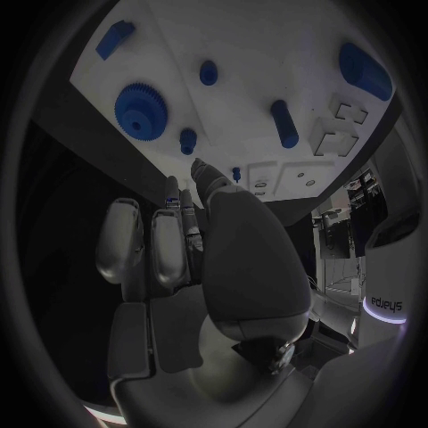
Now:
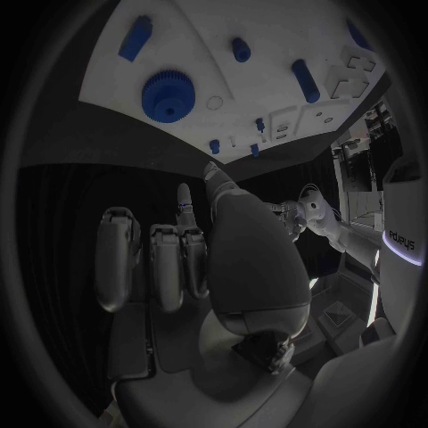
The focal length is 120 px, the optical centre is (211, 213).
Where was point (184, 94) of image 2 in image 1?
[153, 112]
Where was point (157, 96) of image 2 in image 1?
[128, 106]
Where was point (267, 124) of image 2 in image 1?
[244, 175]
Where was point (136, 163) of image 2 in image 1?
[110, 172]
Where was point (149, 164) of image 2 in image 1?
[122, 179]
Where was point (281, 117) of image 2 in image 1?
[259, 170]
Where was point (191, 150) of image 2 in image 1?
[164, 181]
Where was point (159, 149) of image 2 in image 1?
[131, 167]
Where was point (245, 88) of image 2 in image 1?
[218, 124]
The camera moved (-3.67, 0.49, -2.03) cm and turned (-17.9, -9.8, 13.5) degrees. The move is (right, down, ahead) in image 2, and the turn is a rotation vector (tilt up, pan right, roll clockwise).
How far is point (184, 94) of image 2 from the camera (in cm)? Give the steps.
Match in image 1: (153, 112)
Lens distortion: too large to triangulate
Depth ≈ 10.1 cm
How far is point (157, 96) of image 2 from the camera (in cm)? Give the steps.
Match in image 1: (128, 106)
Lens distortion: too large to triangulate
Depth ≈ 9.2 cm
